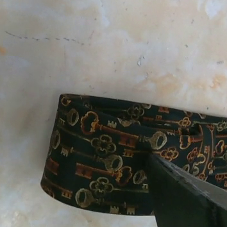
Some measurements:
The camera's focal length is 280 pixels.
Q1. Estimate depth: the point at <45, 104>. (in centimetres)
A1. 17.3 centimetres

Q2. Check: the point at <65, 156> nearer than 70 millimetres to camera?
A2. no

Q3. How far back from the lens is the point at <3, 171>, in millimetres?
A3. 168 millimetres

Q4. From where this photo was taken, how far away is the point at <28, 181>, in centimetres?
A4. 17.7 centimetres

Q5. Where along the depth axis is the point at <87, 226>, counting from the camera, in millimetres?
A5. 202 millimetres

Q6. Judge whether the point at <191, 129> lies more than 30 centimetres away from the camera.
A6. no

